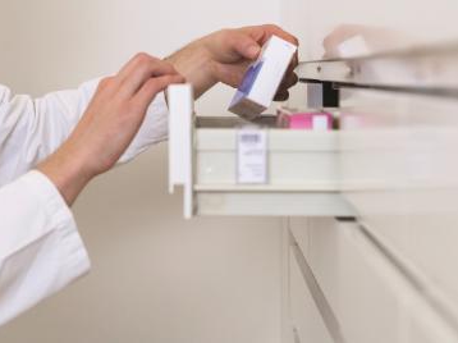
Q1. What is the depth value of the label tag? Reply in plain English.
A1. In this image, the depth of the label tag is roughly 1.23 m.

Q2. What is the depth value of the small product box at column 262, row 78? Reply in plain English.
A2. In this image, the depth of the small product box at column 262, row 78 is roughly 1.40 m.

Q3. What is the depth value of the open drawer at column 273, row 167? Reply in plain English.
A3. In this image, the depth of the open drawer at column 273, row 167 is roughly 1.24 m.

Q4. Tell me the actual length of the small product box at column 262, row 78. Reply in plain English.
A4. Based on the photo, the length of the small product box at column 262, row 78 is estimated at 0.11 m.

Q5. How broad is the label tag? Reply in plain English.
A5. Edge to edge, the label tag spans 0.03 m.

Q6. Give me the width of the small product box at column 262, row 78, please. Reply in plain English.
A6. From the image, the width of the small product box at column 262, row 78 is estimated at 0.04 m.

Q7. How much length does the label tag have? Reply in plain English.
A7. At its longest, the label tag measures roughly 0.06 m.

